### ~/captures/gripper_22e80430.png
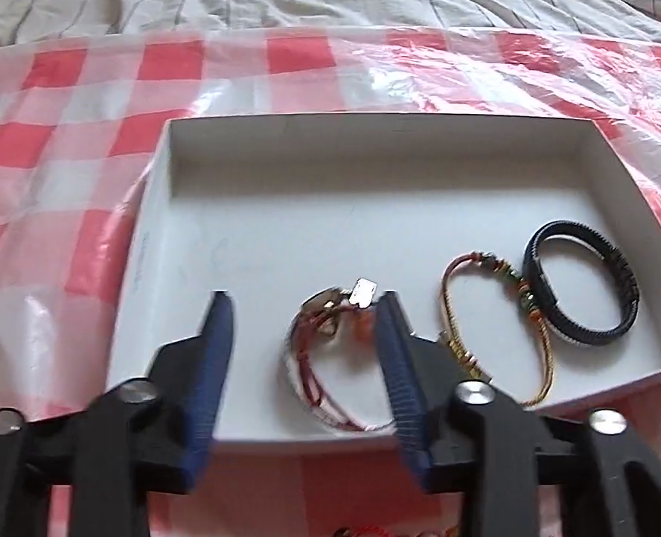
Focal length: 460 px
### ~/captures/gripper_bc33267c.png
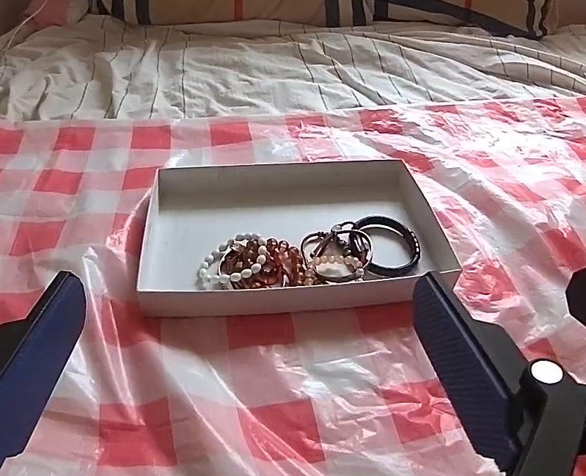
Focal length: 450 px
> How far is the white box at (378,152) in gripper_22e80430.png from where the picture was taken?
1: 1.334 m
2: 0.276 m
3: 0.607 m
2
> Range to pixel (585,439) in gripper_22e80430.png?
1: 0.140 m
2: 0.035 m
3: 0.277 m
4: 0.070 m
4
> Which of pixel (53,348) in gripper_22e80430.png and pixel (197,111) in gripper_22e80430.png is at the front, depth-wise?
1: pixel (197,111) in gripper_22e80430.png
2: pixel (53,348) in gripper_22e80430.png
2
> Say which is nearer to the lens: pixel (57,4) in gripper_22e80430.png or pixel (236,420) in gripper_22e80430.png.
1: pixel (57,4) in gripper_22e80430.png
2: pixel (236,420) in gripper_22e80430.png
2
